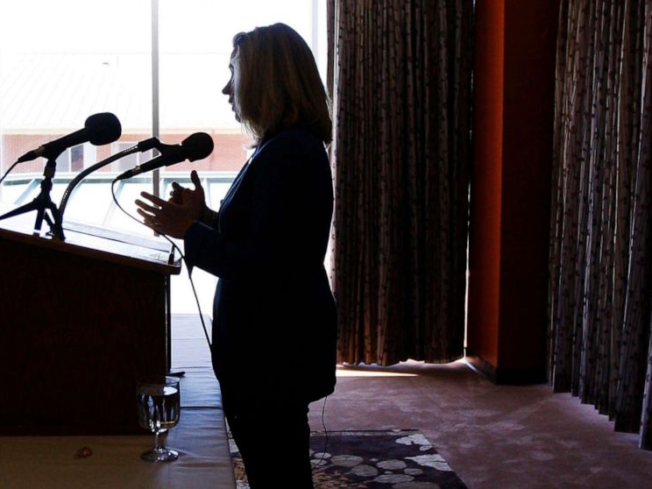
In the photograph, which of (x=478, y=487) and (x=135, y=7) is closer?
(x=478, y=487)

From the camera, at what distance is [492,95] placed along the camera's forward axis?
434cm

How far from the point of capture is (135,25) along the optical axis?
4.67 m

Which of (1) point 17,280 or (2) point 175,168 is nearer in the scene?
(1) point 17,280

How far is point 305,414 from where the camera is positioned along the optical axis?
166cm

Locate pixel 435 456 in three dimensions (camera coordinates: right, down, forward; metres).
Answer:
(0.40, 0.77, 3.31)

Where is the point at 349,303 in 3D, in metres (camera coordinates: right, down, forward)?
(0.12, 0.30, 4.64)

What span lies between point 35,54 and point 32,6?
0.99ft

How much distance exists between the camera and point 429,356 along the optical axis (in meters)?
4.71

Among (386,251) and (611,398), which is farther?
(386,251)

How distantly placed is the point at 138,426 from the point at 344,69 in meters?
3.20

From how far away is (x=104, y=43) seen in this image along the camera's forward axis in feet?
16.3

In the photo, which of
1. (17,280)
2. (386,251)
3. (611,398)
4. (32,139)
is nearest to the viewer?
(17,280)

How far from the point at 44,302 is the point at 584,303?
284 cm

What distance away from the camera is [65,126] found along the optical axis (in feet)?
18.0

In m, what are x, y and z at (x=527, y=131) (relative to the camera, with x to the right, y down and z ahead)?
(0.94, -0.53, 4.27)

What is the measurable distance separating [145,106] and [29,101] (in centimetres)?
100

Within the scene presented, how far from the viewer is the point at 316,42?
15.6ft

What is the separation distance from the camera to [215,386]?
74.9 inches

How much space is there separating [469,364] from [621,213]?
4.93 feet

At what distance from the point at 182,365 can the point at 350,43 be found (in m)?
2.74

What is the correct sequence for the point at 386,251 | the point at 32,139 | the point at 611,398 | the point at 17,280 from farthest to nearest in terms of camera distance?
the point at 32,139
the point at 386,251
the point at 611,398
the point at 17,280

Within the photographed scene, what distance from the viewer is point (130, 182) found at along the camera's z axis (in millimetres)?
7513
